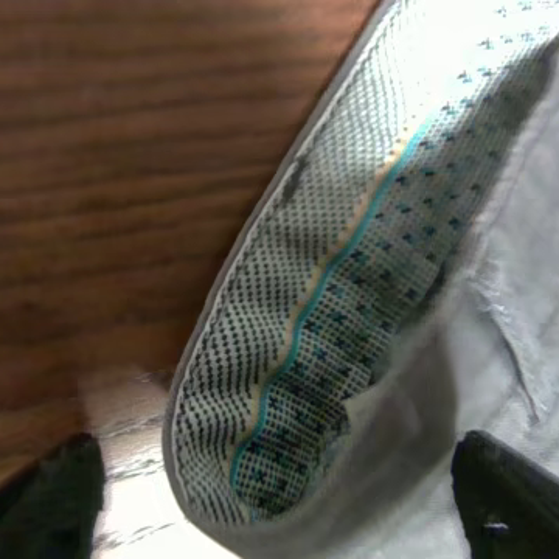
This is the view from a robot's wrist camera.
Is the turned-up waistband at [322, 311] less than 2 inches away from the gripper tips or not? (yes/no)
yes
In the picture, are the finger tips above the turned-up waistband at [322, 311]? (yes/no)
no
